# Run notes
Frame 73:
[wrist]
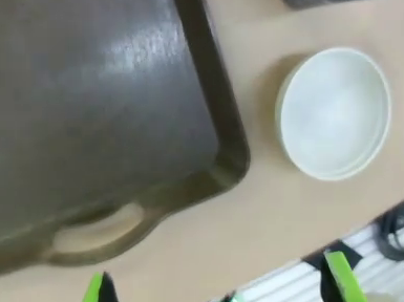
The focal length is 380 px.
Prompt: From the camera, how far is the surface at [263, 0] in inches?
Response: 12.4 inches

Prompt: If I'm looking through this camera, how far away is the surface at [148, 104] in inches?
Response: 12.2 inches

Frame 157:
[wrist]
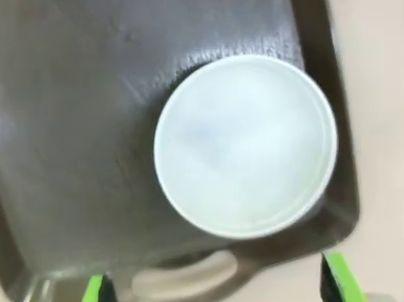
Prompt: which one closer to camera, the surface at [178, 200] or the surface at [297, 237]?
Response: the surface at [178, 200]

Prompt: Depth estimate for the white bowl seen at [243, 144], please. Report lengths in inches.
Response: 10.6 inches

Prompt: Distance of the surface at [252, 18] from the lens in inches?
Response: 10.1 inches

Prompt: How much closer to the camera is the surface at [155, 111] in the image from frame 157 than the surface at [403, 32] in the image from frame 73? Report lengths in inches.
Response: 3.9 inches

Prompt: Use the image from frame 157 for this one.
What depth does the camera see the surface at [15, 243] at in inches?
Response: 10.7 inches

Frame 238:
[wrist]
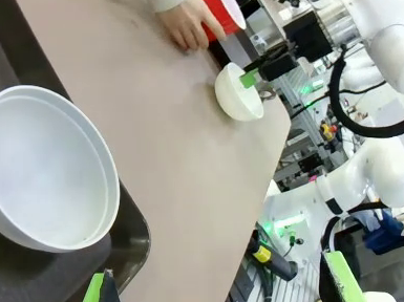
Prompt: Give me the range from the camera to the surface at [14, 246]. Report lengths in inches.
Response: 9.0 inches

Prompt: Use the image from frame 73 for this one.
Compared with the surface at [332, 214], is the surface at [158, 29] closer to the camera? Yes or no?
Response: yes

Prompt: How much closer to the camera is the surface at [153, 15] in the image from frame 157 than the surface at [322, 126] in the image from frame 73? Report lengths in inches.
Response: 4.2 inches

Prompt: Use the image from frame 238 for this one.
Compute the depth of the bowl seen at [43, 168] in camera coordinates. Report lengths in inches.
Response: 10.4 inches

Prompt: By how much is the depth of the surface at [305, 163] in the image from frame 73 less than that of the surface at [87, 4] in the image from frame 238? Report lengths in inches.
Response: 4.5 inches

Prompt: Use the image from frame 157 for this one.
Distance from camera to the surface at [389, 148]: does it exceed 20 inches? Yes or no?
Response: no

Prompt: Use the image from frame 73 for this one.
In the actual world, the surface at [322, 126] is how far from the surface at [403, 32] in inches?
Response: 5.8 inches

